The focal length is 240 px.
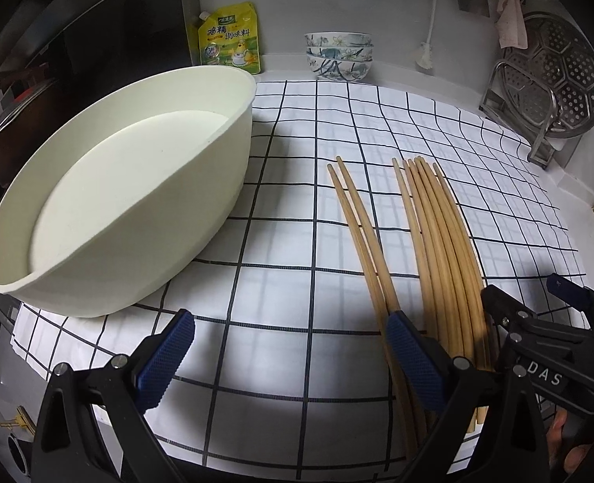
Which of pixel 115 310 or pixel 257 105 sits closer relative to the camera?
pixel 115 310

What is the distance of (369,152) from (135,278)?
9.11 inches

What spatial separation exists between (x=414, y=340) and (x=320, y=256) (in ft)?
0.284

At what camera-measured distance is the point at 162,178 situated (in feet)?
0.269

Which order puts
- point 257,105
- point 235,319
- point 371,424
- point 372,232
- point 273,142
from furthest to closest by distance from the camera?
point 257,105
point 273,142
point 372,232
point 235,319
point 371,424

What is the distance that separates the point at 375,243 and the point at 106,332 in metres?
0.200

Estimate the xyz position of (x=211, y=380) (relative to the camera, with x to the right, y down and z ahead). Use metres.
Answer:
(-0.045, 0.074, 0.108)

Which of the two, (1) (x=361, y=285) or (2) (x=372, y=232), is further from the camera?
(2) (x=372, y=232)

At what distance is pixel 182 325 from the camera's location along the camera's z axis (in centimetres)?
9.3

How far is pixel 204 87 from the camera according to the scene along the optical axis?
0.214 m

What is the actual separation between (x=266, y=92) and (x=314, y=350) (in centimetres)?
34.1

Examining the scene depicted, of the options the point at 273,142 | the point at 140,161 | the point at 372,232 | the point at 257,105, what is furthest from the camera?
the point at 257,105

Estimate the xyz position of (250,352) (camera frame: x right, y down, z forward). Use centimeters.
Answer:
(-2.5, 6.1, 11.9)

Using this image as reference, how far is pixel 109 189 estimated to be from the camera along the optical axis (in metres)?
0.169

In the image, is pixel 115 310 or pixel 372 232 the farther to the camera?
pixel 372 232

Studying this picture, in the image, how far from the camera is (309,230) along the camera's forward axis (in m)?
0.169

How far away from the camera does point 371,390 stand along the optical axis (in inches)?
4.23

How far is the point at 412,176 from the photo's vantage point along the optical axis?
20.6 cm

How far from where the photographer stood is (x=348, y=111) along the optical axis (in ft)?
0.937

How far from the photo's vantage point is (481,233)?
173 millimetres

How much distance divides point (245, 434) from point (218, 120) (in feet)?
0.878

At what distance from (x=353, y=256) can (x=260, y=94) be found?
0.941 feet

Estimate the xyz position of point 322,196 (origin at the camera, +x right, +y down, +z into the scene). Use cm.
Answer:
(2.0, -3.6, 18.9)
